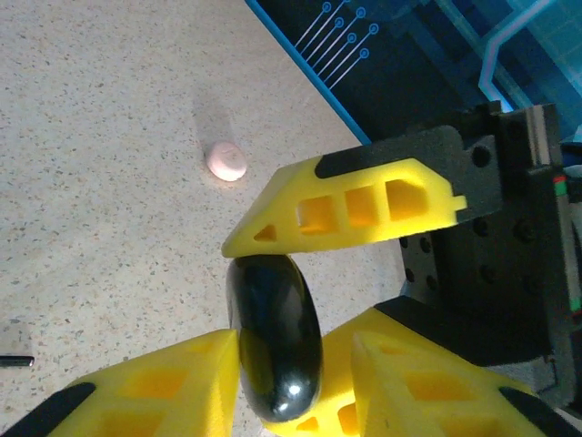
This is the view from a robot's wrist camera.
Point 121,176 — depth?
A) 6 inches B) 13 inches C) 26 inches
B)
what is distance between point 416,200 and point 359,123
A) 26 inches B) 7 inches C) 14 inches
A)
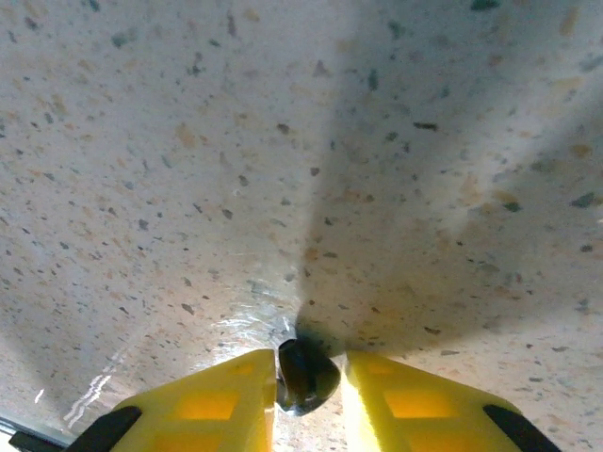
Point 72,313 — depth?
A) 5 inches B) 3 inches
A)
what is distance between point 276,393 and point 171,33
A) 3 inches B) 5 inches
A)
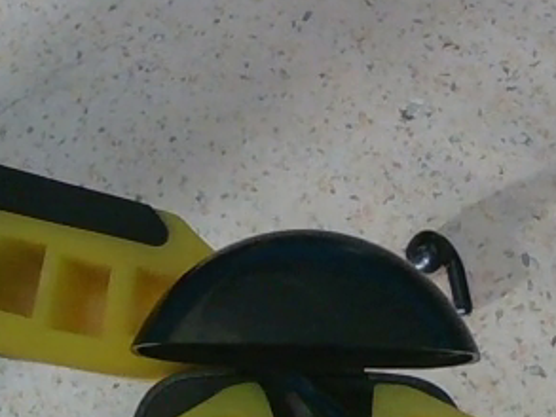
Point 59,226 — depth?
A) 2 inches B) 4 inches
B)
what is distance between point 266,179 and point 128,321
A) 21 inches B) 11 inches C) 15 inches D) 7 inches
D)
